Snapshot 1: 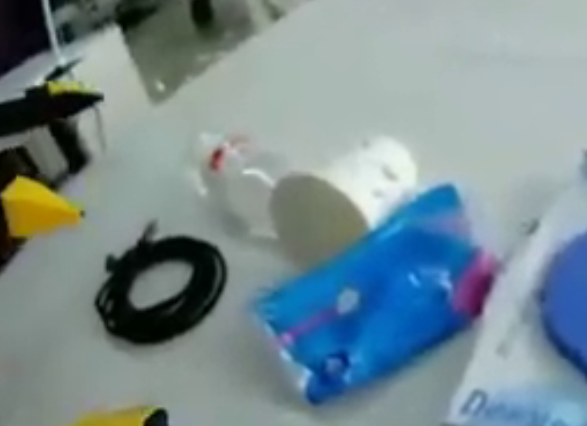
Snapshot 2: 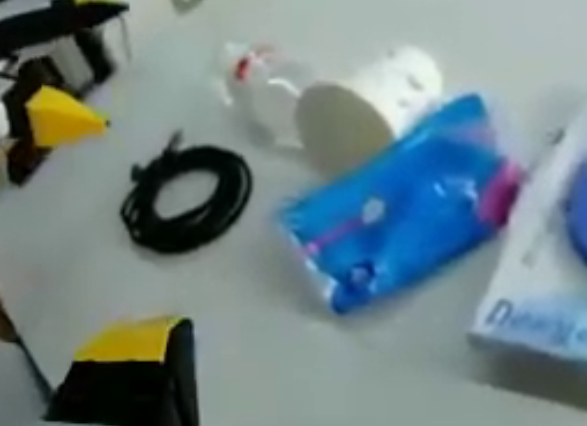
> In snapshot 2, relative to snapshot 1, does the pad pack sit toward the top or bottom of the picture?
top
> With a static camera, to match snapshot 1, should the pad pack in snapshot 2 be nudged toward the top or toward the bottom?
toward the bottom
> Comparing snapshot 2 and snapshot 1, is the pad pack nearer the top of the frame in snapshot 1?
no
